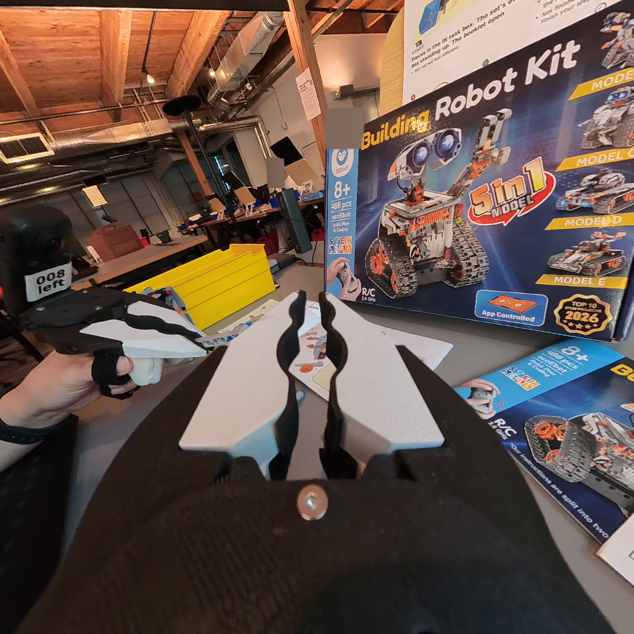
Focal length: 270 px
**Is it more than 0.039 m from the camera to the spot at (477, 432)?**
yes

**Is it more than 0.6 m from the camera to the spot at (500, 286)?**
no

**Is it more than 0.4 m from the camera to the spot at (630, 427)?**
no

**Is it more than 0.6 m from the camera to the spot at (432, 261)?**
no

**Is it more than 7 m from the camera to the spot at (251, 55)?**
no

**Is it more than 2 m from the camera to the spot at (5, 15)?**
yes

